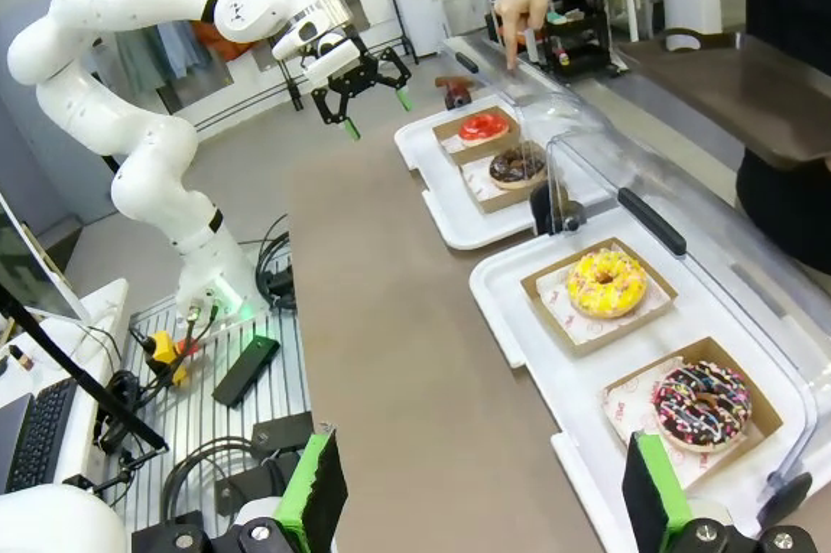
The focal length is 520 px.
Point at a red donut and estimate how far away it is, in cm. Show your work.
Pixel: (486, 126)
Edge pixels: (459, 135), (506, 120)
Size in pixels = sqrt((506 - 459)^2 + (135 - 120)^2) = 49 px
Actual size ≈ 9.2 cm
Distance from the camera = focal length * actual size / size in pixels = 520 * 9.2 / 49 = 97.6 cm
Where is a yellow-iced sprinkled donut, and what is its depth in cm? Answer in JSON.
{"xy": [607, 283], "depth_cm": 59.3}
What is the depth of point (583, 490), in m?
0.44
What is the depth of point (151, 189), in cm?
77.2
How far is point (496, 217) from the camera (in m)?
0.78
